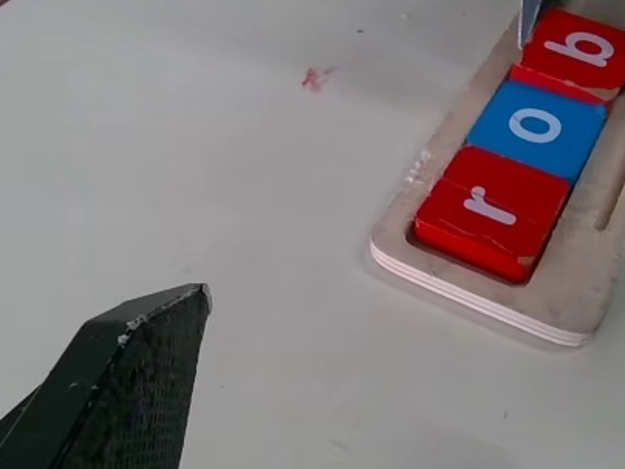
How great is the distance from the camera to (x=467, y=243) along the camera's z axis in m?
0.149

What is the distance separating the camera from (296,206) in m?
0.163

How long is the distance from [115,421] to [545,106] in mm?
150

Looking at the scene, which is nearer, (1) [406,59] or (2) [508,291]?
(2) [508,291]

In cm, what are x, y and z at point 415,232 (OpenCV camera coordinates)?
(2.6, 0.0, 15.5)

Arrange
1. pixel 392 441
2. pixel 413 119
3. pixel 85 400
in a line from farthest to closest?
pixel 413 119, pixel 392 441, pixel 85 400

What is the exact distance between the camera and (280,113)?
0.608 ft

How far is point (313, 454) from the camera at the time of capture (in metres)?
0.125

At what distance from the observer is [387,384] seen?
0.134 meters

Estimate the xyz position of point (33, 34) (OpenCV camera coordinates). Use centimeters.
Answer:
(-9.5, -6.8, 22.0)

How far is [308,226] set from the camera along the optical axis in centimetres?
15.9

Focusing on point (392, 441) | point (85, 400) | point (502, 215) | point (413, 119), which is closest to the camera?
point (85, 400)

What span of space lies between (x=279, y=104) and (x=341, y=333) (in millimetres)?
79

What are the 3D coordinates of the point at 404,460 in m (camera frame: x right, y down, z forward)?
(0.019, 0.047, 0.123)

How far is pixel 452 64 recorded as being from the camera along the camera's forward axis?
0.192 metres

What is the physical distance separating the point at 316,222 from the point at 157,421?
0.089 meters

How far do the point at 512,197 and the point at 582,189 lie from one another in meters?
0.021

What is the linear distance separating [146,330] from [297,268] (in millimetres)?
77

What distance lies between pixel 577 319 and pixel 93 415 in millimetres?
110

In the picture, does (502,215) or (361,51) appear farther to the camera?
(361,51)

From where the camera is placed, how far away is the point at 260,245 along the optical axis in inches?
6.19

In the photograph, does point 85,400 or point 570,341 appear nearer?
point 85,400

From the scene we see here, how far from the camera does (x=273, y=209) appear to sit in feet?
0.536
